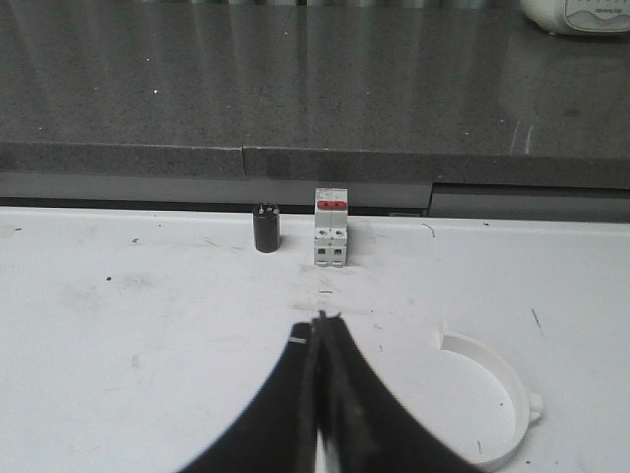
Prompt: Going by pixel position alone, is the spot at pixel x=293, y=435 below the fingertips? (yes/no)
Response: Yes.

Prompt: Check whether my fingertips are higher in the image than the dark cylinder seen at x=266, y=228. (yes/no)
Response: No.

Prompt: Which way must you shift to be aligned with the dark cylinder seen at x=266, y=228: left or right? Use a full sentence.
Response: To line up with the dark cylinder seen at x=266, y=228, the gripper must shift left.

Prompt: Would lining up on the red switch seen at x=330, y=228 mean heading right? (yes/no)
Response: Yes

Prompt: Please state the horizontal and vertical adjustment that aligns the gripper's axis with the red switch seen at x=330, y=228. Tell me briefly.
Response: The gripper should go 1 cm right and 12 cm down.

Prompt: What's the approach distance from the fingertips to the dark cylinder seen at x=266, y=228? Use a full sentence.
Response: The axial distance from the jaws to the dark cylinder seen at x=266, y=228 is 41 cm.

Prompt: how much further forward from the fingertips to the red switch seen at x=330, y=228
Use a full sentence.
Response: The axial distance from the jaws to the red switch seen at x=330, y=228 is 39 cm.

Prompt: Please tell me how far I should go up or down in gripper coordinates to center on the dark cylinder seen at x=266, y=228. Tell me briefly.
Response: It's 12 cm down in the gripper's frame.

